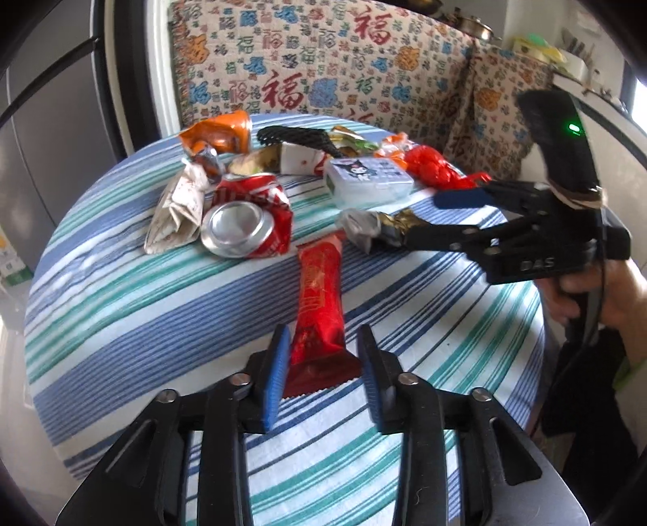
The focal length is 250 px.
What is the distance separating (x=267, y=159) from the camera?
0.901 ft

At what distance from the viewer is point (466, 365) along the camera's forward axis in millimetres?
150

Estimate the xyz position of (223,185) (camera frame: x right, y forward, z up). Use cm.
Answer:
(-8.8, 20.7, 7.6)

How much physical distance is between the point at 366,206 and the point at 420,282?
10.0 centimetres

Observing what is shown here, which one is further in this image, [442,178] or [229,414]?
[442,178]

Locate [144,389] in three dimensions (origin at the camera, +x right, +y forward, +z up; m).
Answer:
(-0.115, 0.120, -0.079)

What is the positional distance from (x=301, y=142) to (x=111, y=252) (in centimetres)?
23.0

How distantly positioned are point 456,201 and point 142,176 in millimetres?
400

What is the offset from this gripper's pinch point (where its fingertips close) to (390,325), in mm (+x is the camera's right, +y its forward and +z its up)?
(49, 38, -5)

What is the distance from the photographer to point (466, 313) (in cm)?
17.9

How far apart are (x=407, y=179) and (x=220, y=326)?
22.7 cm

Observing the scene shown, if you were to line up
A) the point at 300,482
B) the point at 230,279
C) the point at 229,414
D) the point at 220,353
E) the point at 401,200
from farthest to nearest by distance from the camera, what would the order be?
1. the point at 401,200
2. the point at 230,279
3. the point at 220,353
4. the point at 300,482
5. the point at 229,414

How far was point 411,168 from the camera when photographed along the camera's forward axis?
0.995 feet

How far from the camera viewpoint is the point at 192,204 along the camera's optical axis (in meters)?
0.18

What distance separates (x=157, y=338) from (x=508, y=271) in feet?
0.79

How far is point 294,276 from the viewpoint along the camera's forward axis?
190 millimetres

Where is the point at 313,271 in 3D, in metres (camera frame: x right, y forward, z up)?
(-0.004, 0.154, -0.002)

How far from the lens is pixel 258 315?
166 millimetres

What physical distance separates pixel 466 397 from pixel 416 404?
0.077ft

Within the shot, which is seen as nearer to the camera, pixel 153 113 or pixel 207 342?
pixel 207 342

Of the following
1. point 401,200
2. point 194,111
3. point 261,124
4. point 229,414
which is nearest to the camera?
point 229,414

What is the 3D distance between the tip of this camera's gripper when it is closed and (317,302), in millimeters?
17

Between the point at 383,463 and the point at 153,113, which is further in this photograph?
the point at 153,113

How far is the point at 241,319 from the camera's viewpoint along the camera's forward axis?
0.533 ft

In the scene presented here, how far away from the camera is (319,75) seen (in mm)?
542

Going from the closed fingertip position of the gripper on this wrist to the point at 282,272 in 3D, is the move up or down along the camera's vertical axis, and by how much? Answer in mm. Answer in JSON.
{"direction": "up", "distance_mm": 32}

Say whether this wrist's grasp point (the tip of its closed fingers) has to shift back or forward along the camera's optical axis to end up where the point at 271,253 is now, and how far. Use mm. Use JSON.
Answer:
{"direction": "forward", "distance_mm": 67}
